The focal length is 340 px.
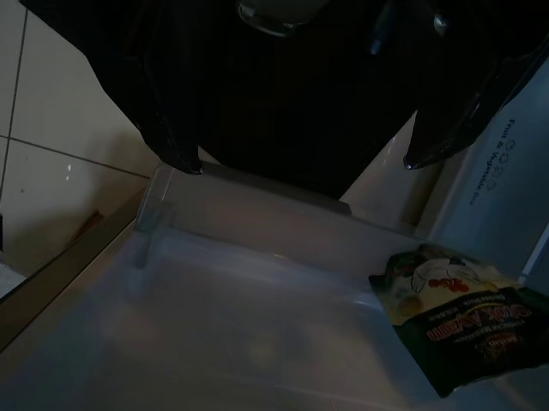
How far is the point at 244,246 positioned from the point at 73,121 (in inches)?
19.08

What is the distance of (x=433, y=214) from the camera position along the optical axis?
28.78 inches

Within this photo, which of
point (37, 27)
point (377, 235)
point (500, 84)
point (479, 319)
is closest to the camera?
point (500, 84)

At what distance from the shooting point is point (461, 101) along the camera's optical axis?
0.08 meters

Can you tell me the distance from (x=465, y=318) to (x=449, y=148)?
0.29m

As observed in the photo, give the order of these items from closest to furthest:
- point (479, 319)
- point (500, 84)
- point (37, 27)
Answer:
1. point (500, 84)
2. point (479, 319)
3. point (37, 27)

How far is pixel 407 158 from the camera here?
0.375ft

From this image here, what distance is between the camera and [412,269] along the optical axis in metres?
0.39

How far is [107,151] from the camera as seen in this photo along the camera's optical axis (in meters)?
0.68

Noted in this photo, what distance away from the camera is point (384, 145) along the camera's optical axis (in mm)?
731

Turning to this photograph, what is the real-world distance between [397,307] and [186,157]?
0.33 metres

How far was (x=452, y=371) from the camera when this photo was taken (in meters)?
0.27

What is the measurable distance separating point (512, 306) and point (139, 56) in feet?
1.25

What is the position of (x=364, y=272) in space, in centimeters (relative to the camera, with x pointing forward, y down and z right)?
(42.8, 7.5, 11.4)

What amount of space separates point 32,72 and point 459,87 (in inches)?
29.97

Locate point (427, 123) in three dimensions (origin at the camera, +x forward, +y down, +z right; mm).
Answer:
(98, -26, 44)

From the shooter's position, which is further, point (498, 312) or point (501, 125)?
point (501, 125)

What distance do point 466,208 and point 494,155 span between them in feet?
0.36

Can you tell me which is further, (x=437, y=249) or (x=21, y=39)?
(x=21, y=39)

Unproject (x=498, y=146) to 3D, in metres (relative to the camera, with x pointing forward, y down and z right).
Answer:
(0.635, -0.123, 0.421)

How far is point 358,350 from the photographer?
302 mm

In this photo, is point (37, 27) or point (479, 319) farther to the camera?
point (37, 27)

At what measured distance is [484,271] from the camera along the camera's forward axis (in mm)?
371
